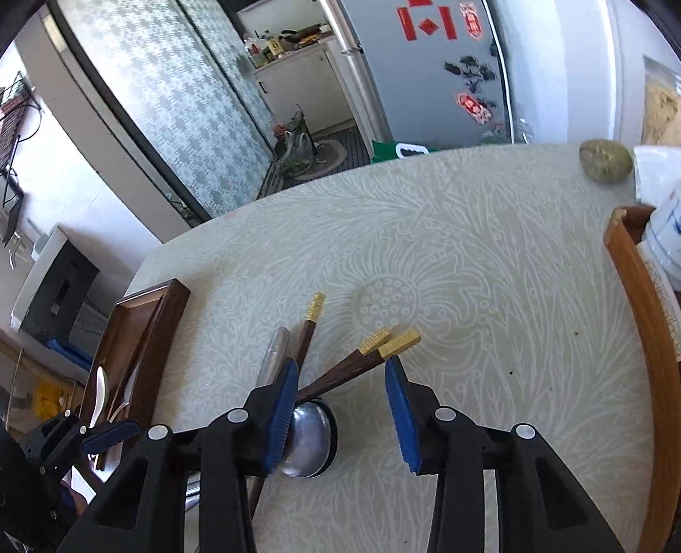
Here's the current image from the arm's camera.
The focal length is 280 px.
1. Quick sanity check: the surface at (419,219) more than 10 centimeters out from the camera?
yes
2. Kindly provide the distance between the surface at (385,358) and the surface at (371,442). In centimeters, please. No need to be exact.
roughly 5 centimeters
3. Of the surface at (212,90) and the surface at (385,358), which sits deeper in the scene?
The surface at (212,90), by depth.
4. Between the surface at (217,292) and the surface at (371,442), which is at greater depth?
The surface at (217,292) is the farther one.
